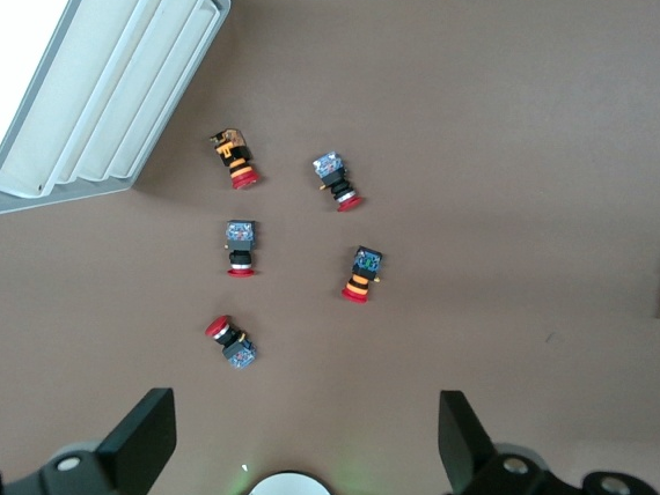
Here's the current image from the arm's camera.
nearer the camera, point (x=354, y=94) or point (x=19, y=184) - point (x=19, y=184)
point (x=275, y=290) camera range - 65.8 centimetres
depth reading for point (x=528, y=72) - 58.9 centimetres
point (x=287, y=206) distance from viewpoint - 63.2 centimetres
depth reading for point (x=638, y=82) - 59.0 centimetres
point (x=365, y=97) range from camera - 59.9 centimetres
